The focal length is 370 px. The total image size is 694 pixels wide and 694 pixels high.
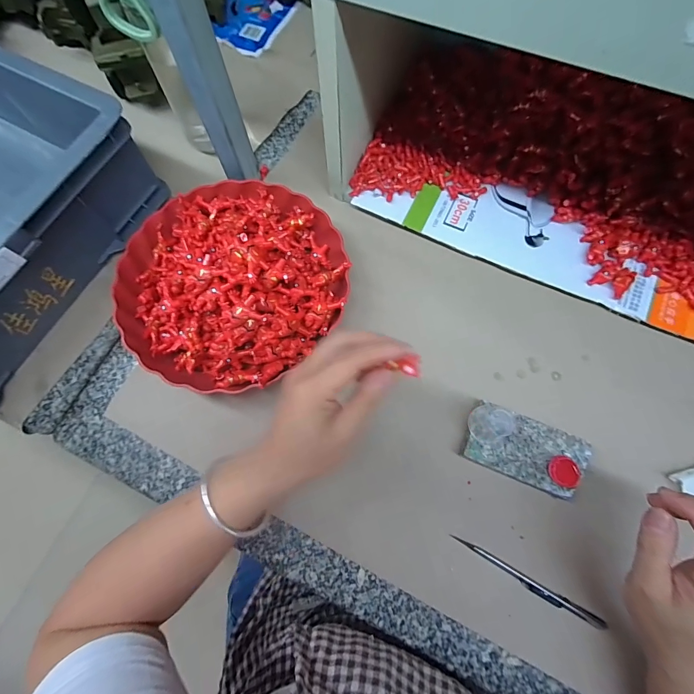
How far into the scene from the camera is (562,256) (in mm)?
430

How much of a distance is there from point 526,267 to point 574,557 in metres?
0.305

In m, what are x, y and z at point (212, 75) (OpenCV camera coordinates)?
(-0.123, -0.248, 0.337)

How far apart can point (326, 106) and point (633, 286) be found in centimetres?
38.6

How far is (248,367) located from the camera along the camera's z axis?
0.377 meters

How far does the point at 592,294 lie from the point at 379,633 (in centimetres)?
41.1

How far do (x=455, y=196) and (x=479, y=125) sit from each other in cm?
9.8

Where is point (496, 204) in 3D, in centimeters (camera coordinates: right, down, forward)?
(18.4, -17.5, 45.2)

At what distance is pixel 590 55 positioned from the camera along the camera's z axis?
0.231 meters

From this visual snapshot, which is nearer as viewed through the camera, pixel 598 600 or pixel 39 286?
pixel 598 600

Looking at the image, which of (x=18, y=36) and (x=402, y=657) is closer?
(x=402, y=657)

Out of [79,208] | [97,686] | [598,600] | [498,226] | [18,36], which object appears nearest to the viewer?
[97,686]

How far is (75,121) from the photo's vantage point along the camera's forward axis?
15.48 inches

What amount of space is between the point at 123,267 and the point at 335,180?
10.21 inches

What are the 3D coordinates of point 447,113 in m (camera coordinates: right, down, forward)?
(0.130, -0.300, 0.473)

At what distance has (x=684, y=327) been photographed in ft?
1.324

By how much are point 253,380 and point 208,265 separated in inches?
4.68

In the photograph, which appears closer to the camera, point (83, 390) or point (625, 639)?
point (625, 639)

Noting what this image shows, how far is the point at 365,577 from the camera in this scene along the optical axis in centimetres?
34.6

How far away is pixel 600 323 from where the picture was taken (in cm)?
42.0

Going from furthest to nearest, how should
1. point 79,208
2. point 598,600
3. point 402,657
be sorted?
point 79,208 > point 598,600 > point 402,657

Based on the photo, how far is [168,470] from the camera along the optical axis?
1.248 feet

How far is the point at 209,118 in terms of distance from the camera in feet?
1.235
